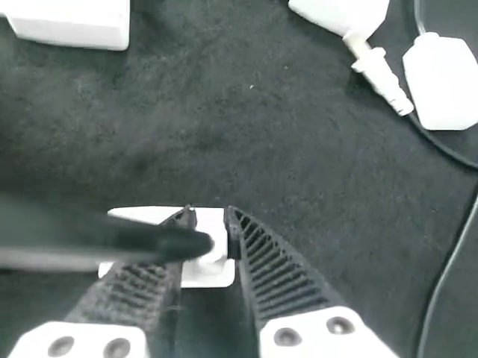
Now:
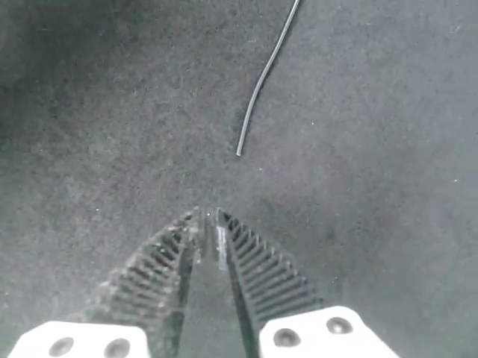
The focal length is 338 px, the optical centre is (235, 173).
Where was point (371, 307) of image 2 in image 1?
out of view
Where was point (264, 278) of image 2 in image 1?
moved
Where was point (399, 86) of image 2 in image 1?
out of view
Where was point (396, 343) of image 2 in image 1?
out of view
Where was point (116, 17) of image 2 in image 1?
[283, 195]
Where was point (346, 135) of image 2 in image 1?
out of view
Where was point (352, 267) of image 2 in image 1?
out of view
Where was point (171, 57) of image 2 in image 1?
[334, 245]
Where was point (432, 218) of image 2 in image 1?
out of view
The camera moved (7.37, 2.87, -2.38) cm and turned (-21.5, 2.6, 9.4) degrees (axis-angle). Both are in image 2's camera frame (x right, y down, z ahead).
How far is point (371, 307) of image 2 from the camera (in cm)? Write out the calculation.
In image 1: out of view, so can't triangulate
Depth ≈ 22.5 cm
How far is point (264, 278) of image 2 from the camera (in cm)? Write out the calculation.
In image 1: it moved, so can't triangulate
Depth ≈ 9.8 cm
